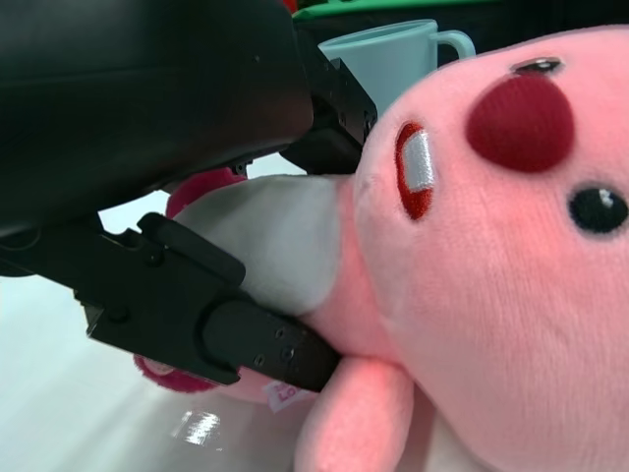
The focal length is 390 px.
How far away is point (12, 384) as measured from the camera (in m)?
0.17

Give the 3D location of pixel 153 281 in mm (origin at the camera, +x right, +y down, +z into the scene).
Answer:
(-34, 9, 80)

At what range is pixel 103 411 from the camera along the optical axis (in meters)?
0.15

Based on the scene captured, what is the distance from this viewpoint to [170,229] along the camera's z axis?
8.5 cm

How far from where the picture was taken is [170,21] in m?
0.06

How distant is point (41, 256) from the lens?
0.07 metres

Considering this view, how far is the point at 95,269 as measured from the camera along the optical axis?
7.4 centimetres

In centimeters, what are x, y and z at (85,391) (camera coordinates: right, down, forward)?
(-10.0, 6.7, 16.5)

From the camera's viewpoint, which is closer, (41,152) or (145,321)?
(41,152)

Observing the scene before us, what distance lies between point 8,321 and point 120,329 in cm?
20.2

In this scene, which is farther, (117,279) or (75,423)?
(75,423)

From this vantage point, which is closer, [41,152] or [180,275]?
[41,152]

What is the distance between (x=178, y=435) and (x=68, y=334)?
10.3 cm

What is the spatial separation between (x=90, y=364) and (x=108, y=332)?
127 millimetres

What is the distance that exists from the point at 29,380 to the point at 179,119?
0.18 metres

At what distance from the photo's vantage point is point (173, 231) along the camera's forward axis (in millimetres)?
85

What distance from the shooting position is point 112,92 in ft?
0.19

